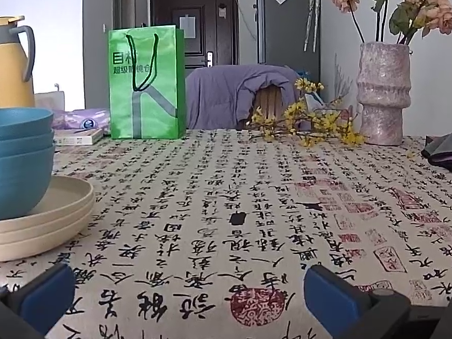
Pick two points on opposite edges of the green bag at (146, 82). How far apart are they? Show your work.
Real size ≈ 19.0 cm
Edge pixels: (109, 84), (184, 82)
Size in the image = √((184 - 109)² + (84 - 82)²) = 75 px
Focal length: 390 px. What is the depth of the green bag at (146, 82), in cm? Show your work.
Distance = focal length · real size / size in the image = 390 · 19.0 / 75 = 98.8 cm
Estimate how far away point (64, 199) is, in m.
0.451
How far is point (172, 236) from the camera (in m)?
0.398
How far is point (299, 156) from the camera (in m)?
0.740
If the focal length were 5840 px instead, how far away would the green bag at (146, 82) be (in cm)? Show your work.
Distance = focal length · real size / size in the image = 5840 · 19.0 / 75 = 1479.5 cm
